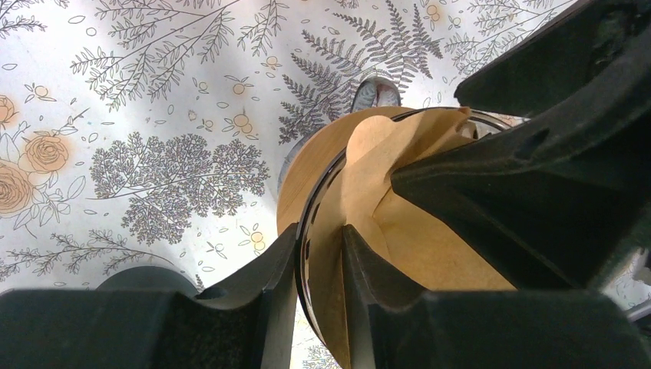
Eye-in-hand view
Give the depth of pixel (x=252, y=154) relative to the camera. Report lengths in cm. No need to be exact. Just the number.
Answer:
27
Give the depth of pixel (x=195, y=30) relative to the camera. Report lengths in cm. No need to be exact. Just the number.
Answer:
24
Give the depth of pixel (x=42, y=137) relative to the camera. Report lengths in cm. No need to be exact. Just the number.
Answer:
24
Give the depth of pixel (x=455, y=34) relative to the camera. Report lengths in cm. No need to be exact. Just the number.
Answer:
28
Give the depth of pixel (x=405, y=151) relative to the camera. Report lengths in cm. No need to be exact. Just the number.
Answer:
13
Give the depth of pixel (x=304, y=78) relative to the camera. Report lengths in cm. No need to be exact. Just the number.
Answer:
26
